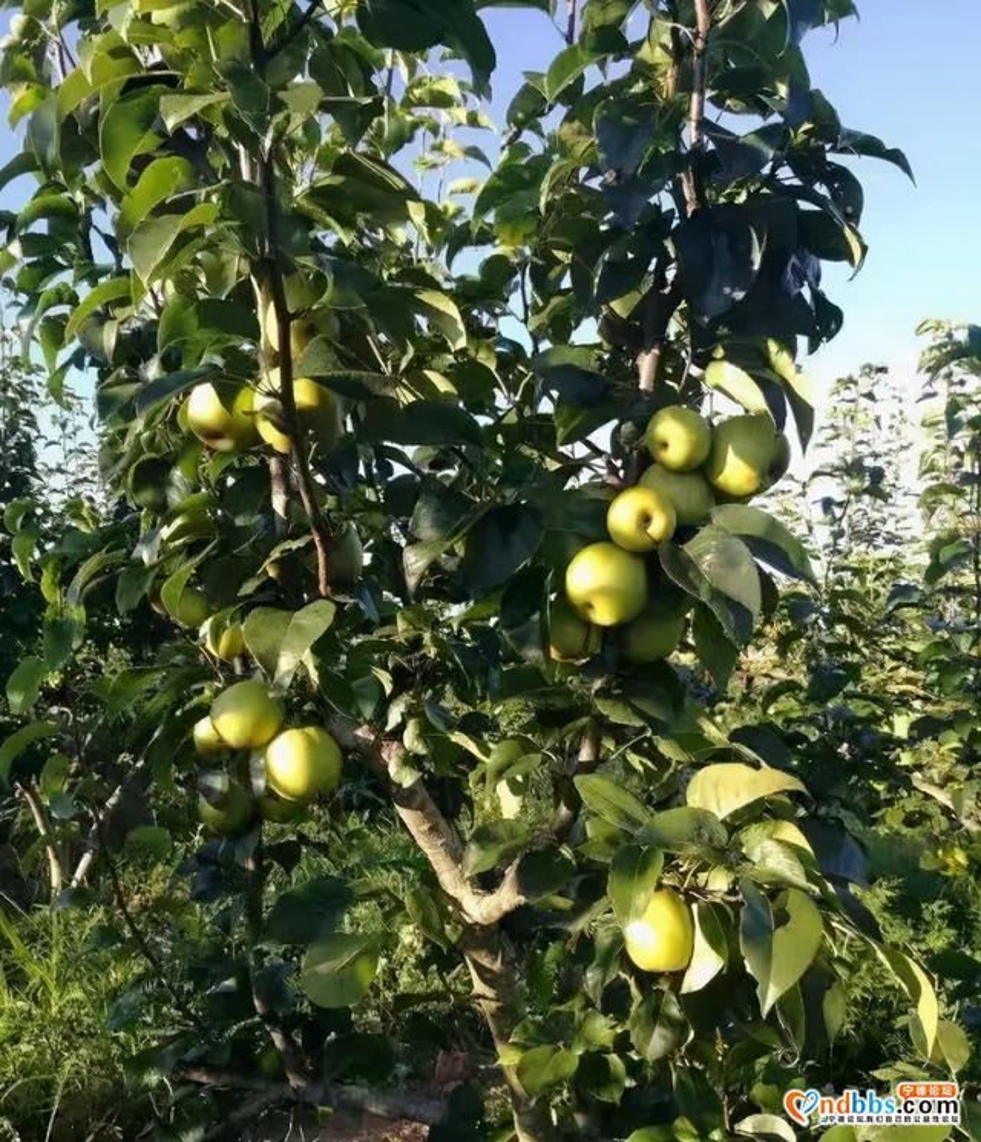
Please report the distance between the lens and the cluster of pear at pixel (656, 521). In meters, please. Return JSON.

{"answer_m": 1.48}

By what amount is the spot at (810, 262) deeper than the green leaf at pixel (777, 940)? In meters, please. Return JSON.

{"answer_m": 0.31}

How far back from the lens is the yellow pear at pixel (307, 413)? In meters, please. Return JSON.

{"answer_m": 1.48}

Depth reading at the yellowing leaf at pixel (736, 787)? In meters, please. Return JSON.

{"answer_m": 1.45}

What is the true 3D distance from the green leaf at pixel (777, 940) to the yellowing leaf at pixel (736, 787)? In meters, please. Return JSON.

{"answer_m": 0.16}

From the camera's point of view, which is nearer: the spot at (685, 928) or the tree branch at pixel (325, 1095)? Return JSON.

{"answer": "spot at (685, 928)"}

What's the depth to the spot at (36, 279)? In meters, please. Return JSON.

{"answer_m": 1.89}

